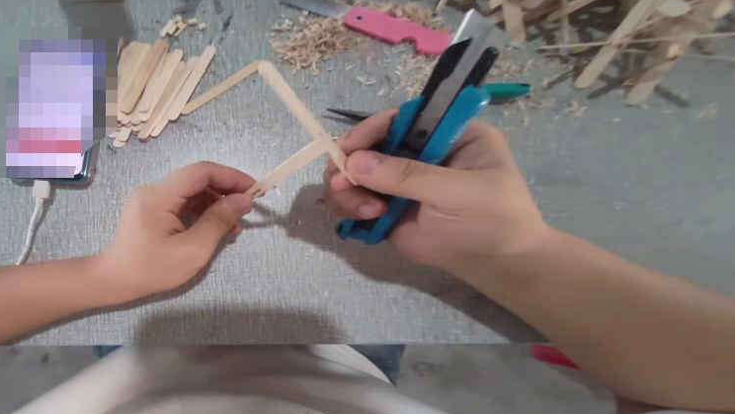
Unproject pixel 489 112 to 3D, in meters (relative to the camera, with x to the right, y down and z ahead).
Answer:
(0.083, -0.098, 0.375)

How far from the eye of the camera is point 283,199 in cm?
28.1

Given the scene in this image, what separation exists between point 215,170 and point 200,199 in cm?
5.2

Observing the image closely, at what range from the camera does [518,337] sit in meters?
0.338

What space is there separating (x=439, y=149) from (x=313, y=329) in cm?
18.7

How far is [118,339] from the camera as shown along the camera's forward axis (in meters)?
0.193

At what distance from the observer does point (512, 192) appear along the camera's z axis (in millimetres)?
202

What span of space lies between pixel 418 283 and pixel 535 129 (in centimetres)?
19.3

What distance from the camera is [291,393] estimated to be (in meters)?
0.236

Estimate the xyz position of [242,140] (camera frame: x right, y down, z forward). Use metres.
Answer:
(-0.095, -0.080, 0.279)

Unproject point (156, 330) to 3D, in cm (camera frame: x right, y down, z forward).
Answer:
(-15.0, 13.0, 20.8)

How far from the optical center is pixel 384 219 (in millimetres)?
241

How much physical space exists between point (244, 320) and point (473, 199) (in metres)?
0.182

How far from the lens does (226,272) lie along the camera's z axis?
24.5cm

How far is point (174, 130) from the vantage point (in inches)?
10.06

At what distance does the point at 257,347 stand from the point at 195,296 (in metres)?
0.125

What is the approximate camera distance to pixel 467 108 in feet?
0.627
